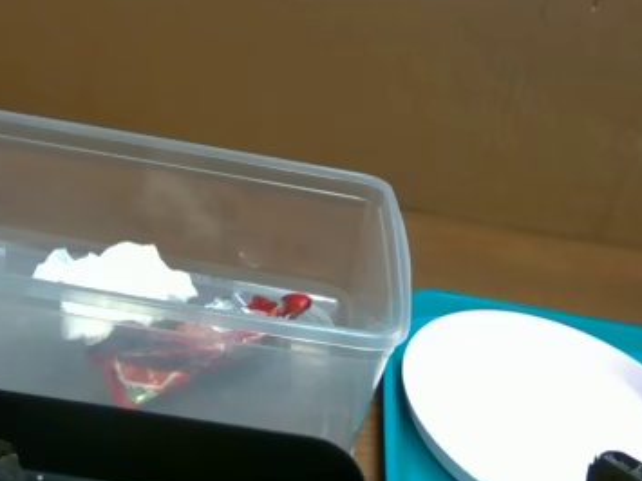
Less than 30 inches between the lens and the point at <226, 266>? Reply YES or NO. YES.
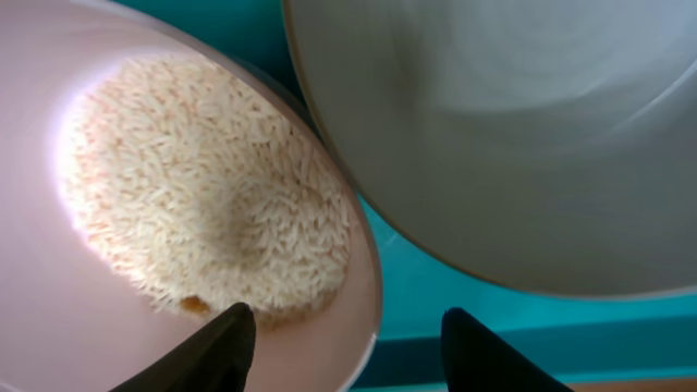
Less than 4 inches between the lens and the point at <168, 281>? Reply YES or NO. NO.
